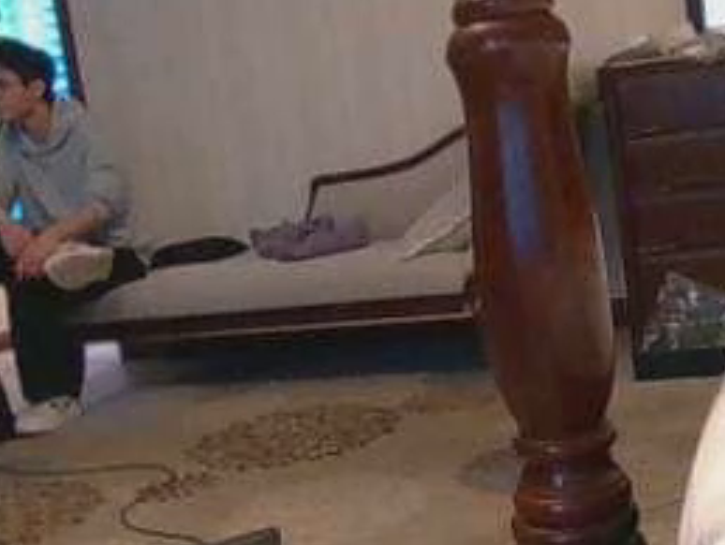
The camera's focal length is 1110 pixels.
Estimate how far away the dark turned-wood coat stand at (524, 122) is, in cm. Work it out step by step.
Physical span ≈ 7.3 cm
Edges: (466, 131), (569, 117)
Apparent span = √((569 - 466)² + (131 - 117)²) = 104 px
Depth = focal length × physical span / apparent span = 1110 × 7.3 / 104 = 77.9 cm
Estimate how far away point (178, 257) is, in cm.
387.2
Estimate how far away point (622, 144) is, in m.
3.179
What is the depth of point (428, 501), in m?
2.297
